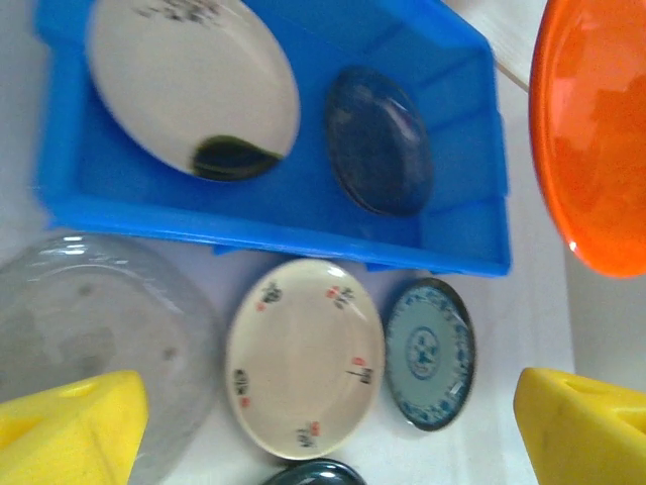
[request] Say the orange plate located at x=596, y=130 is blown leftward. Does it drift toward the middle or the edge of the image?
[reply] The middle.
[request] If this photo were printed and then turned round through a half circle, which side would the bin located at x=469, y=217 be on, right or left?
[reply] Left.
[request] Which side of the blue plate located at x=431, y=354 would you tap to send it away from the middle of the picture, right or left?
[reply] Left.
